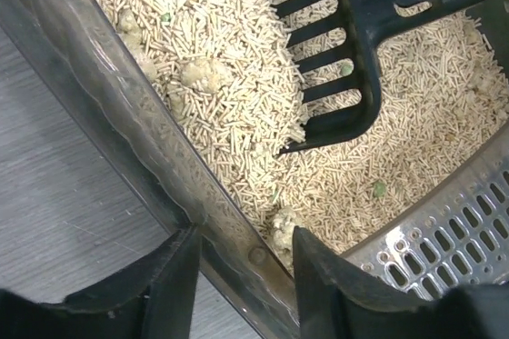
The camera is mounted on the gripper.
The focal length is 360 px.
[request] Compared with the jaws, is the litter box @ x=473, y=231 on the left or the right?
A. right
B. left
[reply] A.
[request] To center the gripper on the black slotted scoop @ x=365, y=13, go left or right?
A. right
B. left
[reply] A.
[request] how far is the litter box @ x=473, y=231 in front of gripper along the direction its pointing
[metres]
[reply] 0.015 metres
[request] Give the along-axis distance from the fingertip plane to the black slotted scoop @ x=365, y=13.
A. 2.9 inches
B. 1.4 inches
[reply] A.
